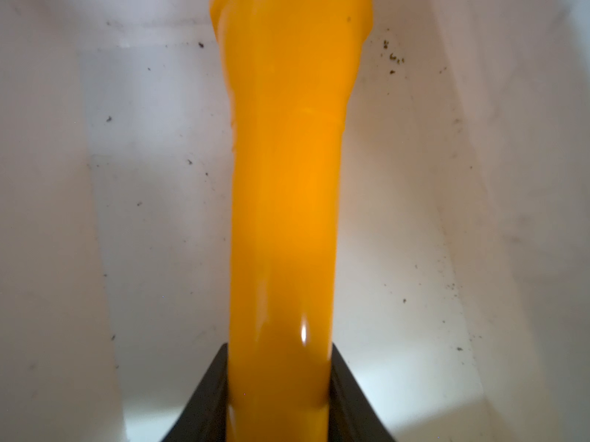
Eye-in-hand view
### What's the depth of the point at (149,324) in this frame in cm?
That's 11.0 cm.

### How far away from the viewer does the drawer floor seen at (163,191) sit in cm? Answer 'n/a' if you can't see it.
Looks like 10.6 cm.

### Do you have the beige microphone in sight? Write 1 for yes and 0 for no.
0

